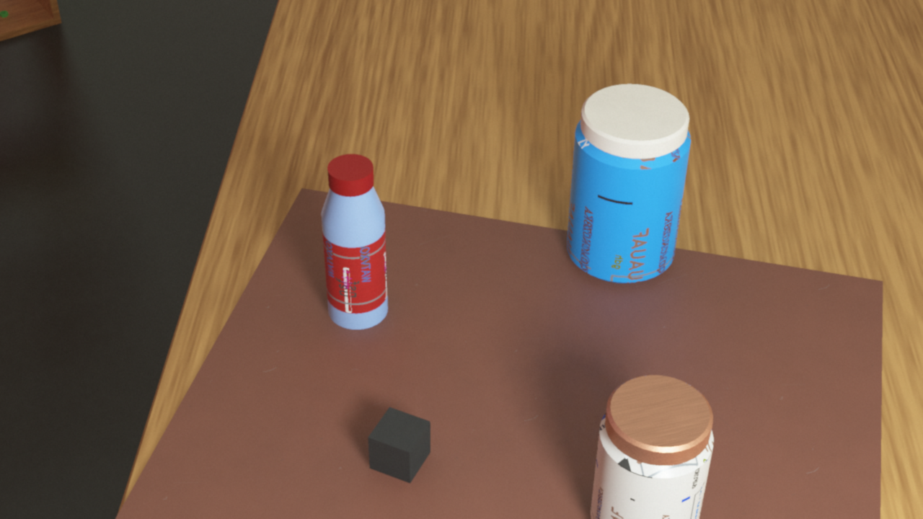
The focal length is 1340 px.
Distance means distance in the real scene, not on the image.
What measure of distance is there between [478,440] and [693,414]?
0.168m

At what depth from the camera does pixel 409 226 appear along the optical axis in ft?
3.383

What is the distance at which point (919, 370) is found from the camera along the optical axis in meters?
0.918

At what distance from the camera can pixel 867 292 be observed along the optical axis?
978 millimetres

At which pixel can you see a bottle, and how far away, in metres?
(354, 244), 0.893 metres

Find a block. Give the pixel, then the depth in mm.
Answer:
[399,445], 822 mm

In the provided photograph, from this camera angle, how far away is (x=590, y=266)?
38.41 inches

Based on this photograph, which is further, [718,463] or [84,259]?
[84,259]

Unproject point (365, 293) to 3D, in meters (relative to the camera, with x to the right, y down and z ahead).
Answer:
(-0.066, 0.023, 0.922)

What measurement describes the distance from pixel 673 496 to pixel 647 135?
0.265 meters

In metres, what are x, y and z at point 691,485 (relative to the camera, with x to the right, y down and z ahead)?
(0.129, 0.126, 0.752)

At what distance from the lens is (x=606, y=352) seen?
927 mm

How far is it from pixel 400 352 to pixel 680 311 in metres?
0.203

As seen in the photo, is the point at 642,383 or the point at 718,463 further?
the point at 718,463

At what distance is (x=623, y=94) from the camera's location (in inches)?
37.13

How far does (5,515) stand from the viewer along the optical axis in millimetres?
1578

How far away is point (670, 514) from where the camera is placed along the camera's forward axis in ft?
2.495

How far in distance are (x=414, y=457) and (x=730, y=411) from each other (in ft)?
0.704
